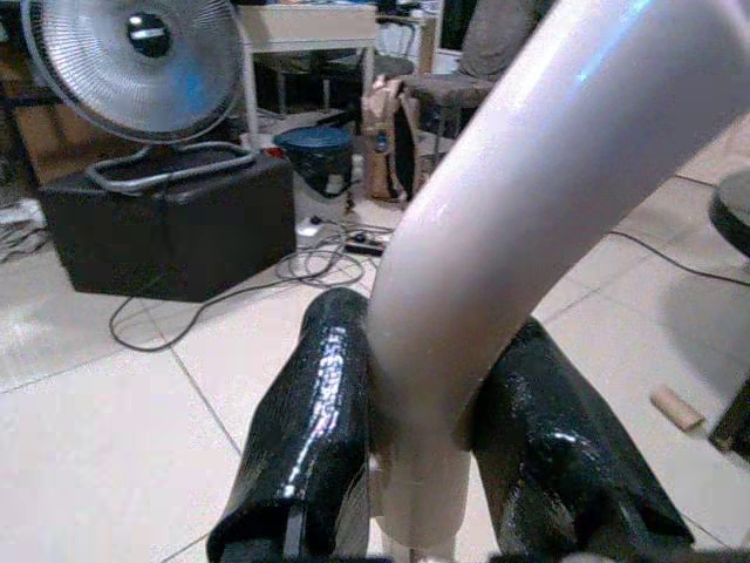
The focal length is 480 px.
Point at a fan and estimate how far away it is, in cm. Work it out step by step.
Position in the image: (149, 69)
Edge pixels: (63, 99), (241, 78)
Span in the image = √((241 − 63)² + (99 − 78)²) = 179 px
Physical span ≈ 37.5 cm
Depth = focal length × physical span ÷ span in the image = 480 × 37.5 ÷ 179 = 100.6 cm
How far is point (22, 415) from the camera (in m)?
0.869
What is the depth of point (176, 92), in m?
1.052
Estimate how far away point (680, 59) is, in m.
0.068
